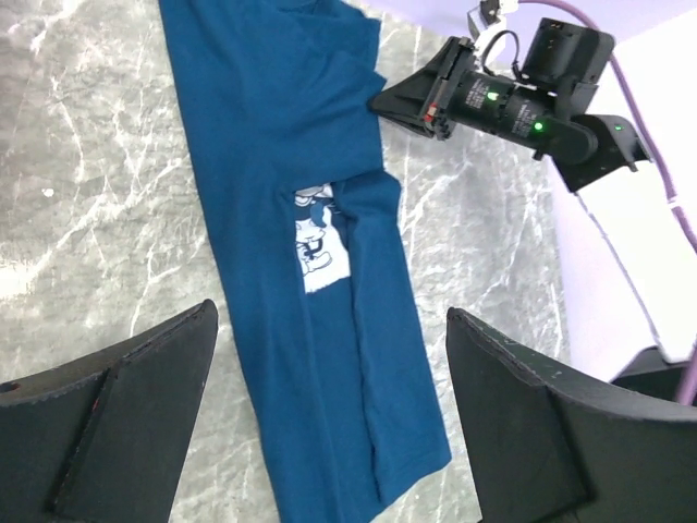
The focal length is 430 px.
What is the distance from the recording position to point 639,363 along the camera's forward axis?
1.328 ft

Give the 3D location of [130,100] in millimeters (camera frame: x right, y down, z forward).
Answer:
(-188, -142, 366)

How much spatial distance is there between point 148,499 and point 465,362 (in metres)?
0.090

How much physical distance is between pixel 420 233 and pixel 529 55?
9.42 inches

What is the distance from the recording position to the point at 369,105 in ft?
1.666

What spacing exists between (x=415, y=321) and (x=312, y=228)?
18.5 centimetres

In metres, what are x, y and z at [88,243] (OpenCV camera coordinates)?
(-0.206, -0.017, 0.337)

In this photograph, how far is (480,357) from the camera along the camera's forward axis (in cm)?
11.0

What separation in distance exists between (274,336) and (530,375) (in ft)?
1.150

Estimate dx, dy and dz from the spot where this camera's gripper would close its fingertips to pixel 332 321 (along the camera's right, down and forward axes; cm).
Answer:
(-1.0, 4.5, 31.3)

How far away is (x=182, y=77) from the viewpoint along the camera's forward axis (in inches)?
15.39

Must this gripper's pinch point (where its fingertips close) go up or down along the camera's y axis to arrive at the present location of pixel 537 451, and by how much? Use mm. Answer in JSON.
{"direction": "down", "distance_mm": 17}

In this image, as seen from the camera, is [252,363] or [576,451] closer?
[576,451]

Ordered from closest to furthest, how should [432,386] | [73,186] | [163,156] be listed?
[73,186] → [163,156] → [432,386]

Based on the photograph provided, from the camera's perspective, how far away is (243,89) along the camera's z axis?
420 millimetres

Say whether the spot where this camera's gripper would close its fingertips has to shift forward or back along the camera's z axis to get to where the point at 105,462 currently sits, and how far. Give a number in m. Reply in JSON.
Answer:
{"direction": "back", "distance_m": 0.067}

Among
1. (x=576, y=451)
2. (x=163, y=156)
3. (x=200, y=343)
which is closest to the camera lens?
(x=576, y=451)

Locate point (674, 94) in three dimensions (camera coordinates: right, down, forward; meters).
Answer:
(0.512, -0.266, 0.659)

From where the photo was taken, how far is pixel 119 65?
1.193 feet

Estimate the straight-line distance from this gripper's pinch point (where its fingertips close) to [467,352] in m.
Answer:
0.049

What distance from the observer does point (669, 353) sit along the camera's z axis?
37.4cm

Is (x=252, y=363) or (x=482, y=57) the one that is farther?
(x=482, y=57)

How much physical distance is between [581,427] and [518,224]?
0.706m

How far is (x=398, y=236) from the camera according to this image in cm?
53.5

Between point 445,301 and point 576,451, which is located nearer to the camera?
point 576,451

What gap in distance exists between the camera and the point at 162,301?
1.202 ft

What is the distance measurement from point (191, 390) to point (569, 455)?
0.332ft
